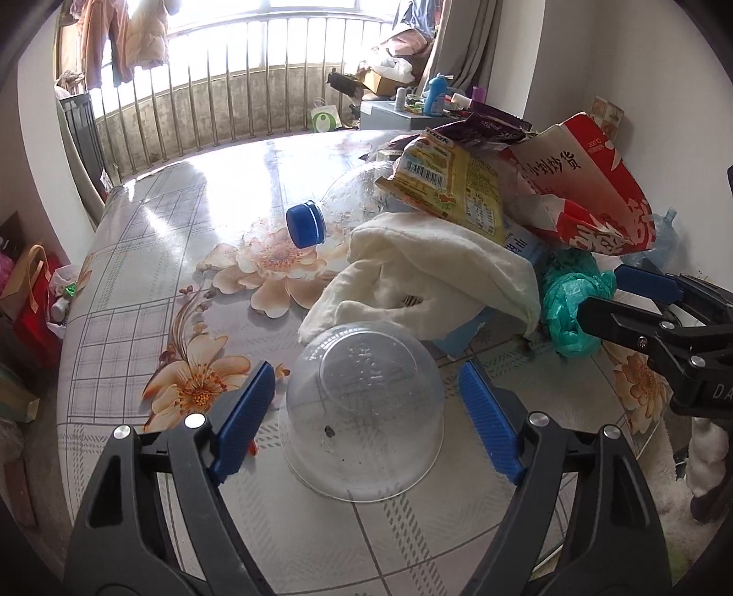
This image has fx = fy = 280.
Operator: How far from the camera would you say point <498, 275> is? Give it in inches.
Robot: 5 inches.
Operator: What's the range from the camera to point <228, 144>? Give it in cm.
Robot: 176 centimetres.
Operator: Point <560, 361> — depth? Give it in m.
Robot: 0.16 metres.
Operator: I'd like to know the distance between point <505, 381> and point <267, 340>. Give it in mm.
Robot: 149 millimetres.
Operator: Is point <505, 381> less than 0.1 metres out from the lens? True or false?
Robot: False.
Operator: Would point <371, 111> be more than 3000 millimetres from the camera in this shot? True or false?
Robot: False.
